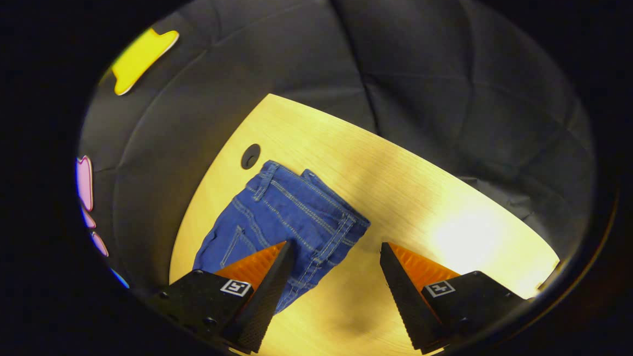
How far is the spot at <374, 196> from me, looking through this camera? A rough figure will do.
15 cm
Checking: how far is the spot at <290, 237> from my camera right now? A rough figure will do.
16 cm
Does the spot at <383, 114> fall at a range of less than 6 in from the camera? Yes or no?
No
